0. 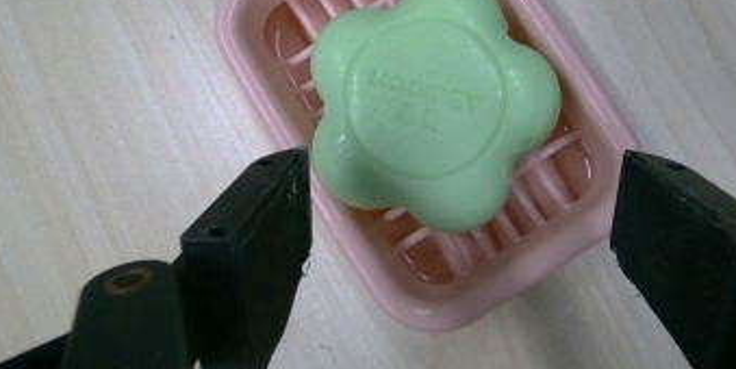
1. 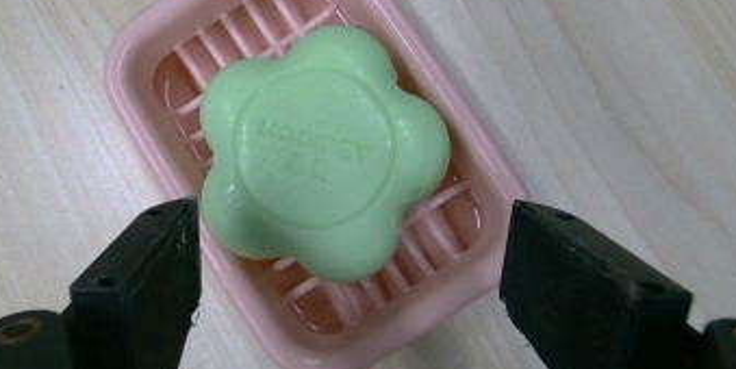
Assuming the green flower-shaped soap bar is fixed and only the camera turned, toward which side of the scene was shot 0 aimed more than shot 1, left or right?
left

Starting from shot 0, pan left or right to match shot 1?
right

